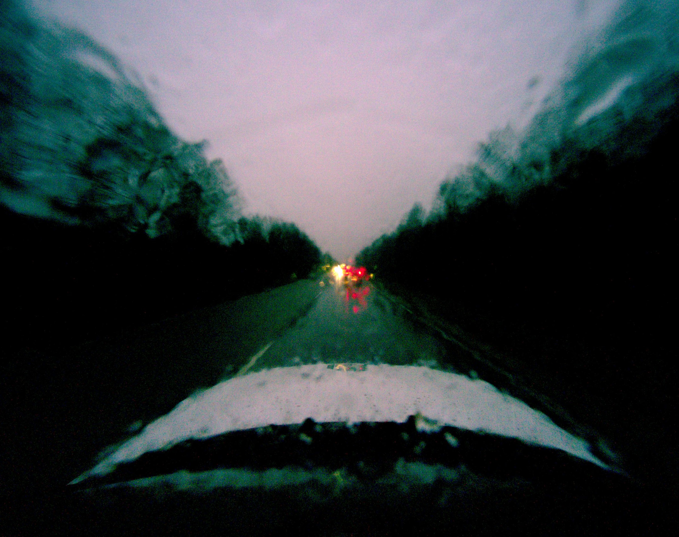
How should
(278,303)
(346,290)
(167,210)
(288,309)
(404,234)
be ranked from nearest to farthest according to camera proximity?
1. (288,309)
2. (278,303)
3. (167,210)
4. (346,290)
5. (404,234)

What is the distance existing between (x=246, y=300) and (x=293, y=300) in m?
2.32

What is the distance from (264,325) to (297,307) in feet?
9.92

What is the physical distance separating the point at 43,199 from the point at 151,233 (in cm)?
518

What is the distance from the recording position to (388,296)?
13.1 m

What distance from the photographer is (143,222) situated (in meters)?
13.2

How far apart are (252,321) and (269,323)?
2.48 ft

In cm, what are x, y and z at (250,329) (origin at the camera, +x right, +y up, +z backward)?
(-241, -158, -652)

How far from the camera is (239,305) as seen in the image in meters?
10.6

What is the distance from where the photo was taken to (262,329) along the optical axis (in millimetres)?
6361

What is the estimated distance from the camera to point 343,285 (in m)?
22.4

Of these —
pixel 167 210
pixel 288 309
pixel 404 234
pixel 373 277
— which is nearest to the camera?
pixel 288 309

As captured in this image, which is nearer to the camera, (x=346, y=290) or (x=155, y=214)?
(x=155, y=214)

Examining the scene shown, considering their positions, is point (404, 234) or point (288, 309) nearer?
point (288, 309)

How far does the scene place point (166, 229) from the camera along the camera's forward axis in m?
14.9

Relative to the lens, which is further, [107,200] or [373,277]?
[373,277]

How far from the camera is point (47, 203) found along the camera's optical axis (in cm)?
1010

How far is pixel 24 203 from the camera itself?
850 cm

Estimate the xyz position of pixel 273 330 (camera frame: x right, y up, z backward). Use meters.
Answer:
(-1.83, -1.62, -6.59)

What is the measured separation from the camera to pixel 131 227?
12.8 metres

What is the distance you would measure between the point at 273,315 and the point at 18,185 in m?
8.76

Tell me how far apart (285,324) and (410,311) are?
4314 millimetres

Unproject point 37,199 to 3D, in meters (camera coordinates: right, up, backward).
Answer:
(-10.49, 2.28, -8.69)
